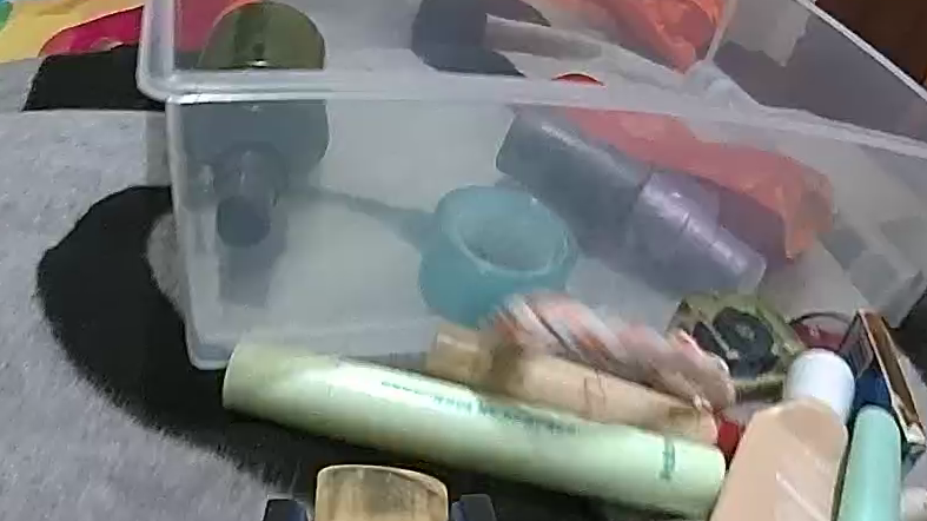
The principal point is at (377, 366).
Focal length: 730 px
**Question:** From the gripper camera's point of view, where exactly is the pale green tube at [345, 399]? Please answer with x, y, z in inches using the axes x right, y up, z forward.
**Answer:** (-0.3, -0.5, 5.7)

